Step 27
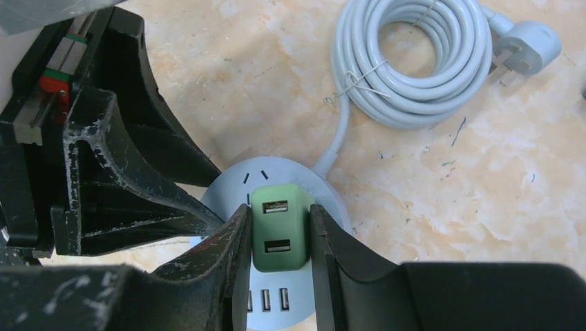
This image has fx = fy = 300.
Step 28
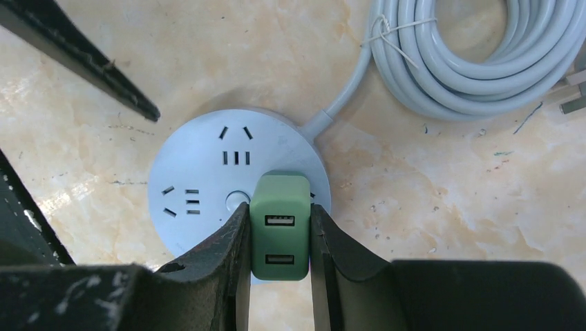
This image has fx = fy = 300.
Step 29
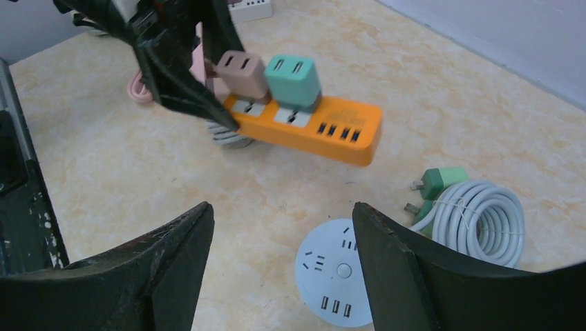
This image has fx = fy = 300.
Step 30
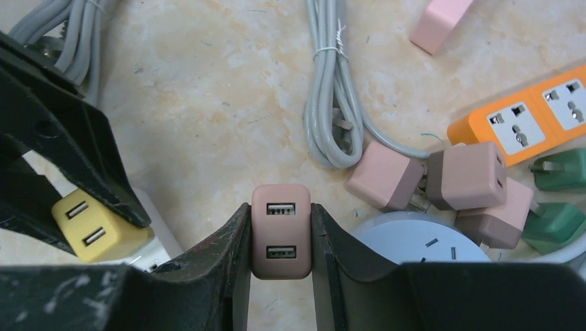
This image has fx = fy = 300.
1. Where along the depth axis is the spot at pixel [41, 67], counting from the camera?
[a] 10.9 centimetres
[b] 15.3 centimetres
b
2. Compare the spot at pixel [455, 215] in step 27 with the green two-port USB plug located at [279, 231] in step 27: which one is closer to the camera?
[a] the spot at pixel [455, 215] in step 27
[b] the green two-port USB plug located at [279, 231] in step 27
b
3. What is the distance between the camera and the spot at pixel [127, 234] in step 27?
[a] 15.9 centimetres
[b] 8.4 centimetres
a
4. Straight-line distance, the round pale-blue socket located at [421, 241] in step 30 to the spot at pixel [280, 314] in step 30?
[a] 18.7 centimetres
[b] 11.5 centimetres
b
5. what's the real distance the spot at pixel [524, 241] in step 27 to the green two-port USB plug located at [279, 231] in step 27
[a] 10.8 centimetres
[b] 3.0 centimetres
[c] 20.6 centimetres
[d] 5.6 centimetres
c
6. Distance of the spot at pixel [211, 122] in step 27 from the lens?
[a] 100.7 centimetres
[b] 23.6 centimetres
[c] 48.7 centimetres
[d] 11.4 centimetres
b
